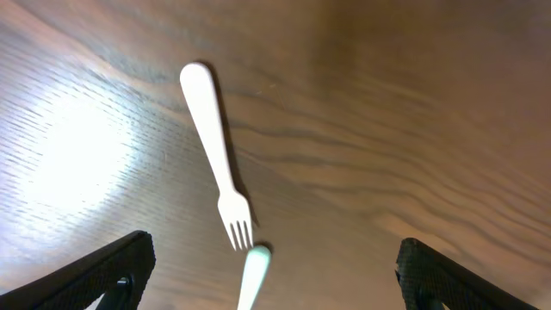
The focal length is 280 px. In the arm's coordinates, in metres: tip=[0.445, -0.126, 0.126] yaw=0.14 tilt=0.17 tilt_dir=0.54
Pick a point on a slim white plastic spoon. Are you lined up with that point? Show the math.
Slim white plastic spoon: pixel (259, 255)
Spot straight below the gripper: (246, 135)
Error right in the picture ~ 0.009 m
Error up in the picture ~ -0.118 m
Picture right, in the arm's axes = (cos(yaw), sin(yaw)) = (cos(0.14), sin(0.14)) = (0.990, 0.140)
Picture up, in the arm's axes = (-sin(yaw), cos(yaw)) = (-0.140, 0.990)
Move = error right * picture right + error up * picture up = 0.009 * (0.990, 0.140) + (-0.118) * (-0.140, 0.990) = (0.025, -0.116) m
Target = tip + move = (0.445, -0.126) + (0.025, -0.116) = (0.470, -0.242) m
Length of the move = sqrt(0.025**2 + (-0.116)**2) = 0.119 m
Lined up (within 0.02 m)? 0.119 >= 0.02, so no
